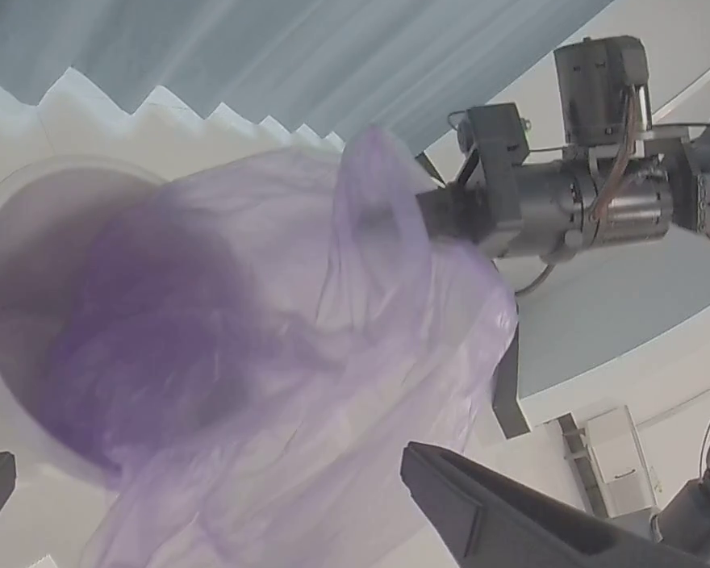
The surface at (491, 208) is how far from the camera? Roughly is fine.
21 cm
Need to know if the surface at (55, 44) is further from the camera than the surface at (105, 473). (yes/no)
Yes
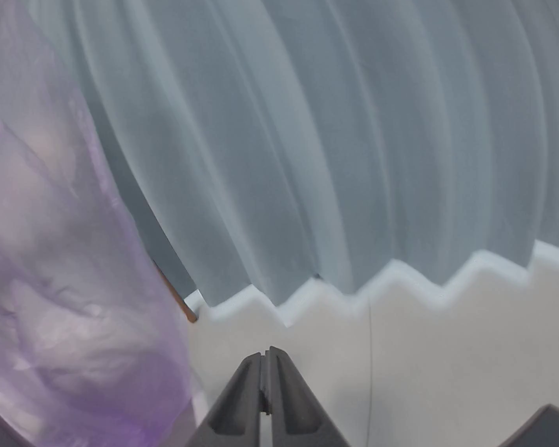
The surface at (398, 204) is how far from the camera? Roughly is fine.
36 cm
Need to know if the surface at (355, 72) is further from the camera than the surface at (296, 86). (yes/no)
Yes
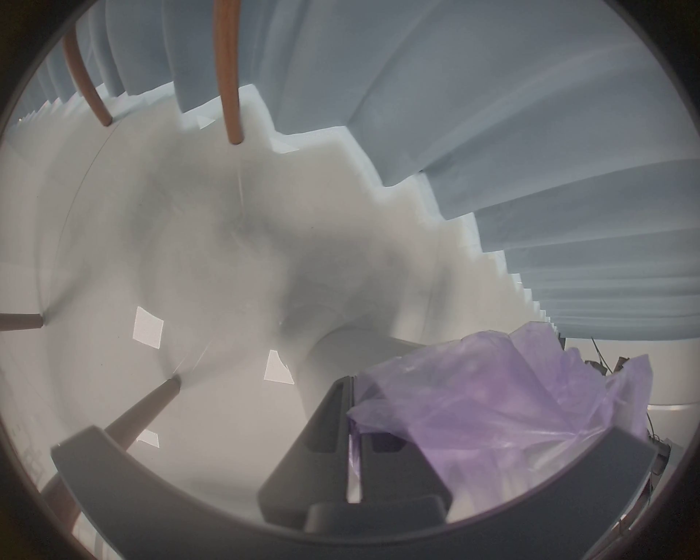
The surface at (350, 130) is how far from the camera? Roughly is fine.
31 cm
